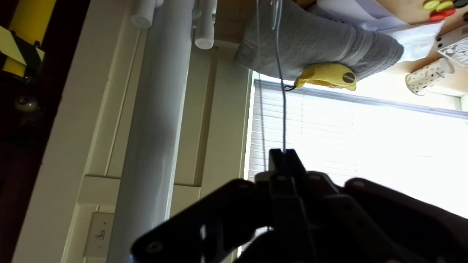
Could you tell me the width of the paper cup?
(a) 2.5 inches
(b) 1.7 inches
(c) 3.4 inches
(a)
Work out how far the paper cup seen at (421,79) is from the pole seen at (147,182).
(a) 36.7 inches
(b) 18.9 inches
(a)
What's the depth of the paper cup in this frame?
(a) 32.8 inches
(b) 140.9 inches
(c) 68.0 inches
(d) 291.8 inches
(a)
